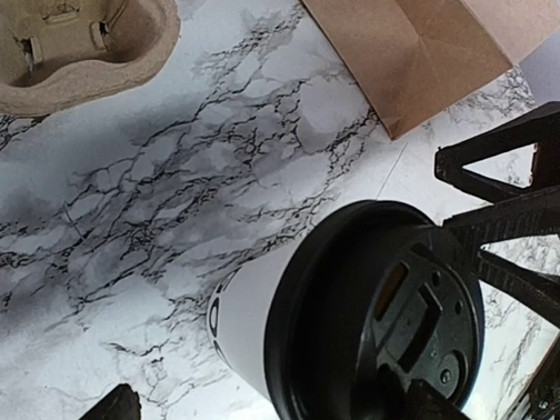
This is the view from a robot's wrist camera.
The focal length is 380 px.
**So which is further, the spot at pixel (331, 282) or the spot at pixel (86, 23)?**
the spot at pixel (86, 23)

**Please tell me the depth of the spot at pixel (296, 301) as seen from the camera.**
around 96 mm

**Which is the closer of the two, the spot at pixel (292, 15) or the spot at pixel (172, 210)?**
the spot at pixel (172, 210)

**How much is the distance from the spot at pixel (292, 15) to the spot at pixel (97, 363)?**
around 270 mm

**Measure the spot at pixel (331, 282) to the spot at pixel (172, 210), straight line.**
around 125 mm

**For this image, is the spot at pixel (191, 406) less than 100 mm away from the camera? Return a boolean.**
false

